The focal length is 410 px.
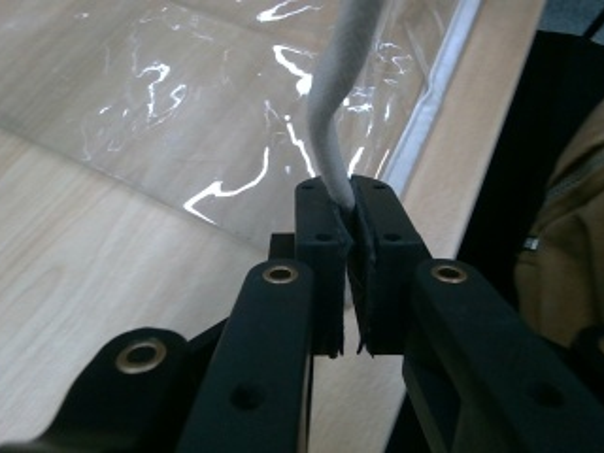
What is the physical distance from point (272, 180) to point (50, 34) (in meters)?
0.141

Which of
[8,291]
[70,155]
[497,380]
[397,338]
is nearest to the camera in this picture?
[497,380]

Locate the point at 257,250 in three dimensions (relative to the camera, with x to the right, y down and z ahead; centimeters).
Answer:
(-1.6, 0.9, 15.3)

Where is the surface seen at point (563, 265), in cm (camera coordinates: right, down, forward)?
(11.1, 1.7, 17.0)

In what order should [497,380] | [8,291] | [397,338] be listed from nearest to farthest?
[497,380] < [397,338] < [8,291]

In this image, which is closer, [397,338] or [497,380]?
[497,380]

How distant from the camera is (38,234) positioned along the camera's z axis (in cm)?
15.6

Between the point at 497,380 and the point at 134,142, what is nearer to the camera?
the point at 497,380

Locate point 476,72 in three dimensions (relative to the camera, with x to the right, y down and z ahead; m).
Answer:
(0.083, -0.073, 0.192)

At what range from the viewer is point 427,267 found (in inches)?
3.11

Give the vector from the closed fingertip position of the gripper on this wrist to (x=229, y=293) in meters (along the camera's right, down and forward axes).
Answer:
(-0.034, 0.028, 0.038)

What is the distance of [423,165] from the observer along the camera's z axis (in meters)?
0.169

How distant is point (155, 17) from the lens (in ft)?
0.687

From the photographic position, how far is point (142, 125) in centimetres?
17.9

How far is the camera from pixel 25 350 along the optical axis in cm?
13.8

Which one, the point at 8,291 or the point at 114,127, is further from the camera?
the point at 114,127

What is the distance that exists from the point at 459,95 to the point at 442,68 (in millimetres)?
18

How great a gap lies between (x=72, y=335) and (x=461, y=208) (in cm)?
14.8

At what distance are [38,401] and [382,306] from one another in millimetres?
116

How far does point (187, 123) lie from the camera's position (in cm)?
17.9

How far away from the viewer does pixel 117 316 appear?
143 mm

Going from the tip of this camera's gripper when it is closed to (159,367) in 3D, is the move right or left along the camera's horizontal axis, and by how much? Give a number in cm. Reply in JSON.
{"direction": "left", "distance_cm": 2.9}

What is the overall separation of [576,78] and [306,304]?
0.933 ft

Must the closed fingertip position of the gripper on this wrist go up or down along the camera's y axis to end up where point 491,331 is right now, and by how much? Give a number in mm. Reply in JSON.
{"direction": "down", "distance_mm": 20}

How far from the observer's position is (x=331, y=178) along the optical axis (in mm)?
97

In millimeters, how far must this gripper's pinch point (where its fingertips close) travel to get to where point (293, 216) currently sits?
53

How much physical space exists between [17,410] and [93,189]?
80 mm
